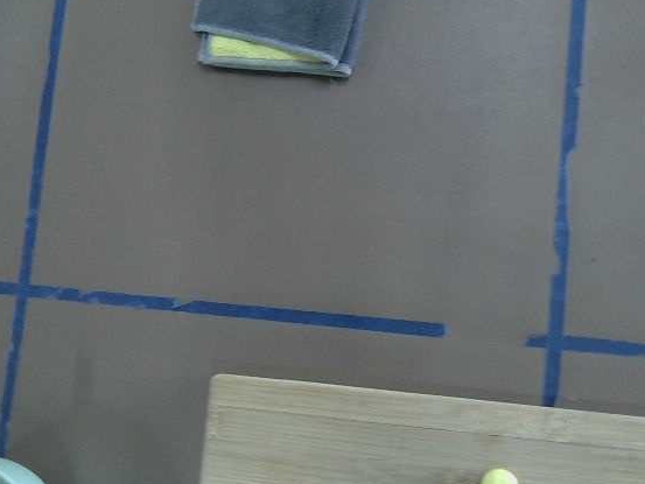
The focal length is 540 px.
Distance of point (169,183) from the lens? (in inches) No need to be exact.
16 in
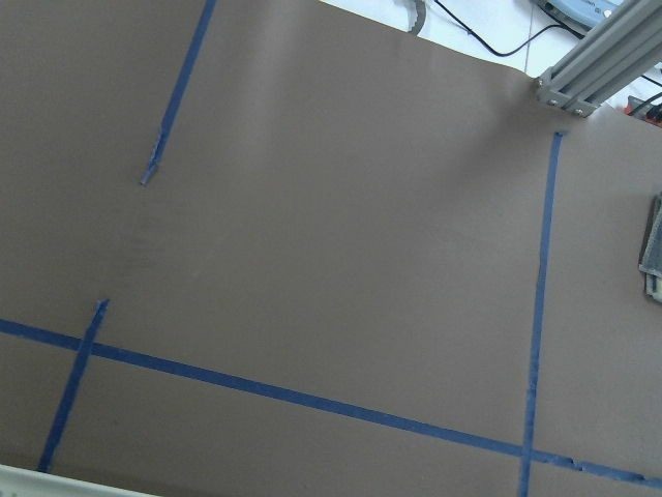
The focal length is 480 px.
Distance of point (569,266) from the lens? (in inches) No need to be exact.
20 in
